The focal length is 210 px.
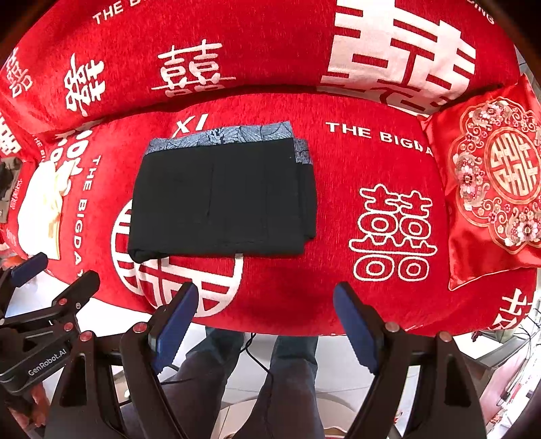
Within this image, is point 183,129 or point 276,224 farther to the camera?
point 183,129

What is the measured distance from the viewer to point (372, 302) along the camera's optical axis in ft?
1.04

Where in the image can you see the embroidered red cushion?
(493, 189)

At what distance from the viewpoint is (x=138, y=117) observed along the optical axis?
1.410 ft

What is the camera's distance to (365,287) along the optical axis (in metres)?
0.32

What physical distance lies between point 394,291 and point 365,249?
0.10 metres

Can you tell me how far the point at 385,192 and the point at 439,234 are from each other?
0.15 m

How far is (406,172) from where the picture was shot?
0.34 meters

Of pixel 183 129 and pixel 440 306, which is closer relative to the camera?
pixel 440 306

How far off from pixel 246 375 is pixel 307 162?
99.9 cm

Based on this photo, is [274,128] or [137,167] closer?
[274,128]

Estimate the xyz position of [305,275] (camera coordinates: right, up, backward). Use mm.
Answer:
(61, -72, -330)

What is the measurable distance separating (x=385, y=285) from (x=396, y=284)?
2.5cm

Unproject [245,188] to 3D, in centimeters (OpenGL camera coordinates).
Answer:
(-2.9, 5.7, -27.6)

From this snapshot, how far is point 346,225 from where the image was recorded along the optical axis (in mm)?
332

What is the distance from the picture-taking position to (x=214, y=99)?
16.58 inches

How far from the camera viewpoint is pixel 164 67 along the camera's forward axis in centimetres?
31.1

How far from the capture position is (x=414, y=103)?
1.154ft
